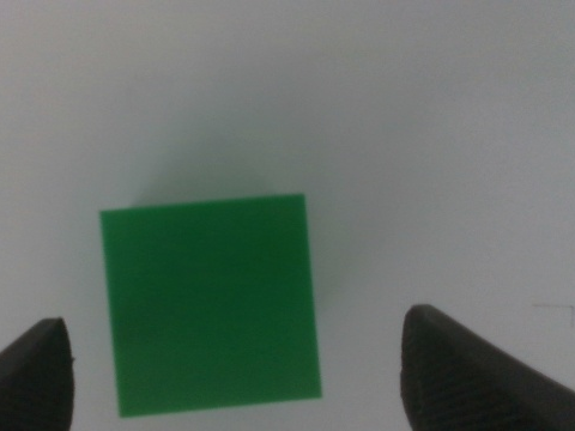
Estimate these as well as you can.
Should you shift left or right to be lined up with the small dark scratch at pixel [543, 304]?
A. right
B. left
A.
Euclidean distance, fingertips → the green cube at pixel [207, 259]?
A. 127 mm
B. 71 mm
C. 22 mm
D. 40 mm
D.
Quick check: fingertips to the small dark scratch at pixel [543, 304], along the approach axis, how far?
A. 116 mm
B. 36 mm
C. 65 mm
C.
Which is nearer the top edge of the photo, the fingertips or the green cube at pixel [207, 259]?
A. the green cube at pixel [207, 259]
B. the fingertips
A.
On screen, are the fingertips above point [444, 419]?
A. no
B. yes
B.
